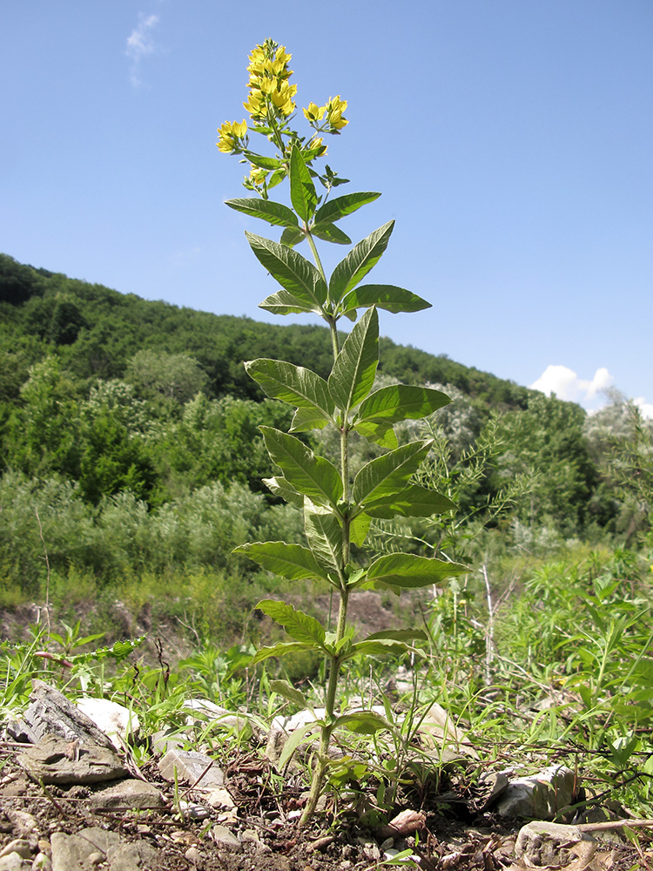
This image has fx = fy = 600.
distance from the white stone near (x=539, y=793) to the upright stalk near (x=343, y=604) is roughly 25.0 cm
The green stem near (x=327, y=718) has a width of 0.9 cm.
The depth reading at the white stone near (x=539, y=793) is 52.5 cm.
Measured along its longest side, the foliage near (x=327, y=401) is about 63.5 cm.
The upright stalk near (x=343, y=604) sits 48.2 cm from the camera.
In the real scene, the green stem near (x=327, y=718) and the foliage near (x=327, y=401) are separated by 25.2 cm, point to point.
